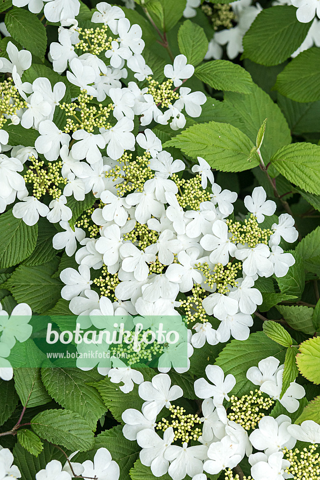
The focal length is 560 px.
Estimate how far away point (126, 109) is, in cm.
36.7
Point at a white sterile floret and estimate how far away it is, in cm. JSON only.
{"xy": [155, 450], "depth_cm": 35.3}
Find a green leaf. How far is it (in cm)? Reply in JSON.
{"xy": [217, 146], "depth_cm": 38.6}
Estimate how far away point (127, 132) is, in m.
0.36
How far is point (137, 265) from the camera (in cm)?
35.5
